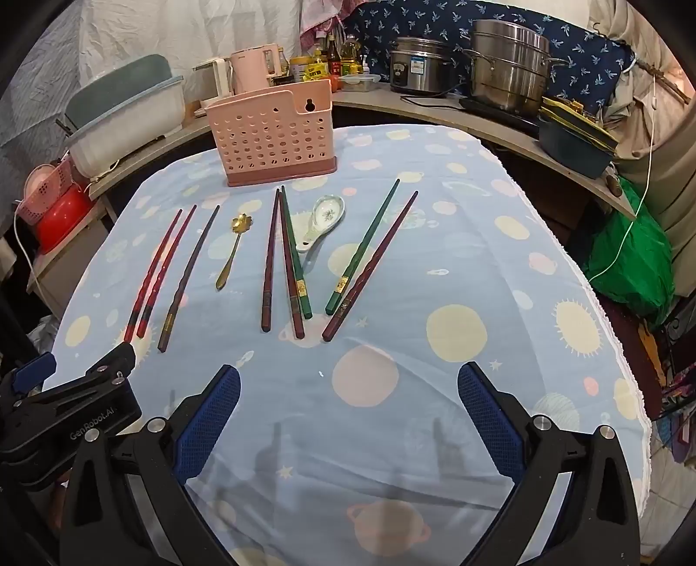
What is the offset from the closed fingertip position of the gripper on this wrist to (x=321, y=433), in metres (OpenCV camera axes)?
(-0.020, 0.058, 0.034)

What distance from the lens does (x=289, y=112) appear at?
30.7cm

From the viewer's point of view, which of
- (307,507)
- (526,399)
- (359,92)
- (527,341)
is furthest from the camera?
(359,92)

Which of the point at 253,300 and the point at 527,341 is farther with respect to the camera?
the point at 253,300

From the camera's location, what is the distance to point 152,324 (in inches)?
8.99

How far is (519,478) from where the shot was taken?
5.3cm

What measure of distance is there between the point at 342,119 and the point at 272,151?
68.1 cm

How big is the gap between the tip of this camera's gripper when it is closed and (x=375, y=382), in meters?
0.065

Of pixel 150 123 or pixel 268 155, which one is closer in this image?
pixel 268 155

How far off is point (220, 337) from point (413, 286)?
0.179 metres

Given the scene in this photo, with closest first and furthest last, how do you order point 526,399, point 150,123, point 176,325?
point 526,399, point 176,325, point 150,123

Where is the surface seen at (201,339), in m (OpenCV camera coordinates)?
(-0.135, 0.042, 0.217)

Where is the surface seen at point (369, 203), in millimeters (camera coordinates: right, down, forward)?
(26, -113, 330)

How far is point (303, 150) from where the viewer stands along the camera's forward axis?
1.186 feet

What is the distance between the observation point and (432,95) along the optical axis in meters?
0.821

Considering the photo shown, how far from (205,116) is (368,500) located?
42.82 inches

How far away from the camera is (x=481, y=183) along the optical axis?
354 mm

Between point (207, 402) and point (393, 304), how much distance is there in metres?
0.177

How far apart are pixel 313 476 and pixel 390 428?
6.0cm

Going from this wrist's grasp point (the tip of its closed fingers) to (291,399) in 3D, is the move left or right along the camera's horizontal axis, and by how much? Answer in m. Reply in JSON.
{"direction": "left", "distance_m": 0.043}

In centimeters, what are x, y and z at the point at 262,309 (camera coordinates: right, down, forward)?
(-7.7, 1.5, 23.1)

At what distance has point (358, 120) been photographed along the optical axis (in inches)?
32.27

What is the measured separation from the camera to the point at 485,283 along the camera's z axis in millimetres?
233

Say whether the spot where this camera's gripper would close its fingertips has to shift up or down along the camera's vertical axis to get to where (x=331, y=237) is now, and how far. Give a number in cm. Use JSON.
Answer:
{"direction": "up", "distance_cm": 9.8}

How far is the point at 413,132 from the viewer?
0.484m

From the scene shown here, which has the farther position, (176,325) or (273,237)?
(273,237)

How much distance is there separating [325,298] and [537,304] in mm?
203
